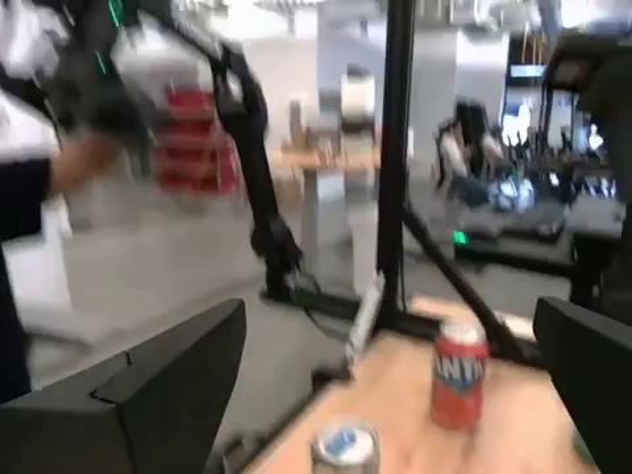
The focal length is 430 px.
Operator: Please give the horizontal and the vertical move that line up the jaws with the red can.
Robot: 0.112 meters right, then 0.237 meters down
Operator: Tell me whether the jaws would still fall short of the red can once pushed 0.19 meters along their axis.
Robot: yep
